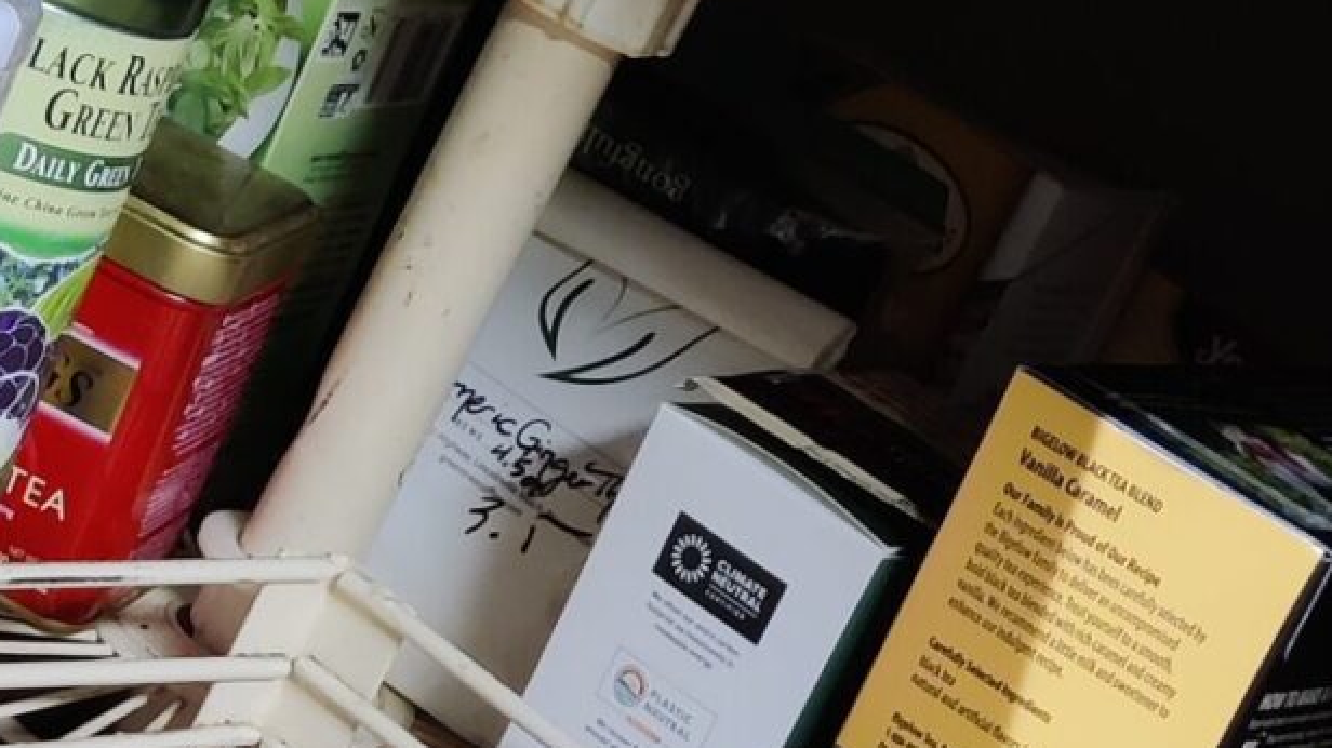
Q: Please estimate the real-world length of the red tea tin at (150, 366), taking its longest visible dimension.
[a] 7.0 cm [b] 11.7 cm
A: [b]
